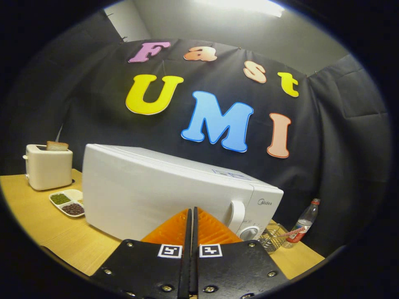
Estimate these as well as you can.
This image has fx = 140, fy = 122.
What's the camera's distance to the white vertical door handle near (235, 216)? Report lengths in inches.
6.1
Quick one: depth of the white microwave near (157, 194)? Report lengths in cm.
17.5
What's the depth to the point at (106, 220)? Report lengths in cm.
17.5
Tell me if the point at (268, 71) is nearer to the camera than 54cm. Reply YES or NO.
NO.
